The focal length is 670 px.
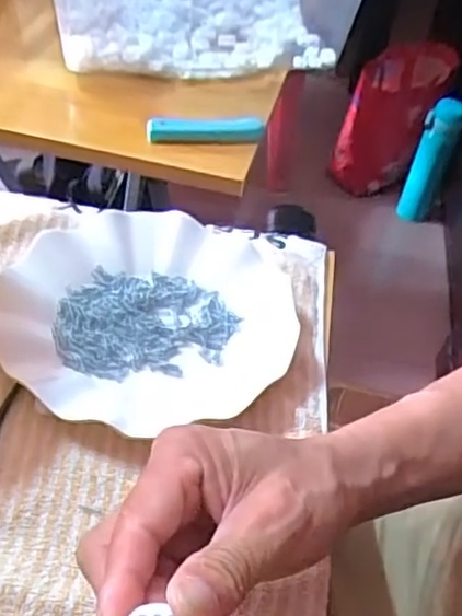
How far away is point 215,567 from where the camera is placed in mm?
223

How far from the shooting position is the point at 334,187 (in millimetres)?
1519

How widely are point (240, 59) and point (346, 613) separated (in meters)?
0.55

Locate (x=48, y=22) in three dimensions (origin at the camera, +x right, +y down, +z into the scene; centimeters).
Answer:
(-17.5, -26.0, 70.2)

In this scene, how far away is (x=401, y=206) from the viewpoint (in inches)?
58.59

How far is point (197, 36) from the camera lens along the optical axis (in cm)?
75.4

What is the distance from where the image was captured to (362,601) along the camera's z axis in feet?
1.30

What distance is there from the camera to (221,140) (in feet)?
2.06

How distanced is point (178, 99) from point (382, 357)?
2.102ft

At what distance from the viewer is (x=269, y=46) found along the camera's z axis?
73.9 centimetres

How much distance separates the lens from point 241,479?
252mm

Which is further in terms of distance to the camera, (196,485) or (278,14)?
(278,14)

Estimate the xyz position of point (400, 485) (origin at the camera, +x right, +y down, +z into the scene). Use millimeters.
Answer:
(79, 83, 307)

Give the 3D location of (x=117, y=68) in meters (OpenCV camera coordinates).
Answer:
(-0.104, -0.206, 0.661)

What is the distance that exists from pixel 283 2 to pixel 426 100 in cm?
76.3

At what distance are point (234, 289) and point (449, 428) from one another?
0.603ft

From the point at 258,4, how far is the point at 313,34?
84mm

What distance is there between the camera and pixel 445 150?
1.42 m

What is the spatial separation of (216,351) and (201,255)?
0.08 m
